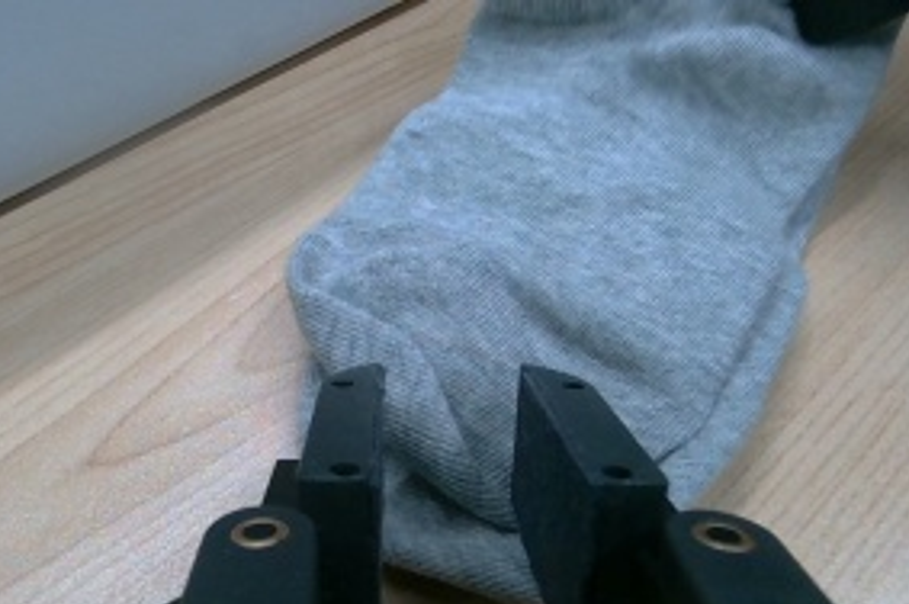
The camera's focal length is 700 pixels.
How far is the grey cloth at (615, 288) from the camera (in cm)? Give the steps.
True span ≈ 8.4 cm
Endpoints: (355, 196), (785, 349)
Apparent span = sqrt((785 - 355)^2 + (349 - 196)^2) = 456 px
Distance = focal length * true span / apparent span = 700 * 8.4 / 456 = 12.9 cm
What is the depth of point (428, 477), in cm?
9.9
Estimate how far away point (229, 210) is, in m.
0.16
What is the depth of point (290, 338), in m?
0.14
